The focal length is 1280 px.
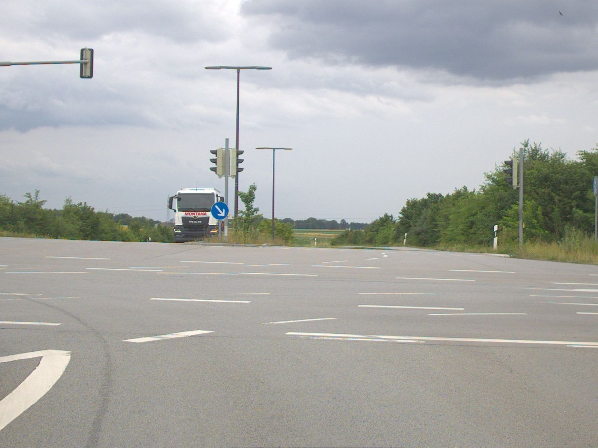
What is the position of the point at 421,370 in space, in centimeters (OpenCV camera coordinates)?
(111, 132, 1162)

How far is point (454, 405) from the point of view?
9727 mm

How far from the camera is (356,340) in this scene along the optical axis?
45.1 feet

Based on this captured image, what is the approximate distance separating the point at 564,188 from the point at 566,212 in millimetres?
1762

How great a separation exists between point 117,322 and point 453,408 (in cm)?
632

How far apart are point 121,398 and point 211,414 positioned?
979 mm

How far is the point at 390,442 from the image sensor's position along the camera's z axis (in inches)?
325

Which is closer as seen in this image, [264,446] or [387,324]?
[264,446]

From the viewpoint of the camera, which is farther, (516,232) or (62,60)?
(516,232)

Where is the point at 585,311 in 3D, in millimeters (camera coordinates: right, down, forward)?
(4065, 1233, 18120)

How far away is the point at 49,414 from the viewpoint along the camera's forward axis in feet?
29.2

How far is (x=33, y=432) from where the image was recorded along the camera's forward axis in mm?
8288

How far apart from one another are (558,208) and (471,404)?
4012 cm

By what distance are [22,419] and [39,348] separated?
3639 millimetres

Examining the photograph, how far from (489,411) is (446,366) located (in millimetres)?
2488

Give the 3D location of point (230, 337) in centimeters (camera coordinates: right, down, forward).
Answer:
(-74, 121, 1373)

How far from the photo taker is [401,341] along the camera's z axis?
13.9 metres

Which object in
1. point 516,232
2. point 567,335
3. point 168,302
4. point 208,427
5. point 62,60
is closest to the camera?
point 208,427

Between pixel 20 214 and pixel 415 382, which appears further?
pixel 20 214

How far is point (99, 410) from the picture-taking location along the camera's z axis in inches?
361

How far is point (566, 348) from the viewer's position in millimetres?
13473

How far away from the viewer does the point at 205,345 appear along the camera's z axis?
13.0m

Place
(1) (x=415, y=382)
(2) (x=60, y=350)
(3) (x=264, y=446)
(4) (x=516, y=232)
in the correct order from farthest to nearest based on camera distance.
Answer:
(4) (x=516, y=232)
(2) (x=60, y=350)
(1) (x=415, y=382)
(3) (x=264, y=446)
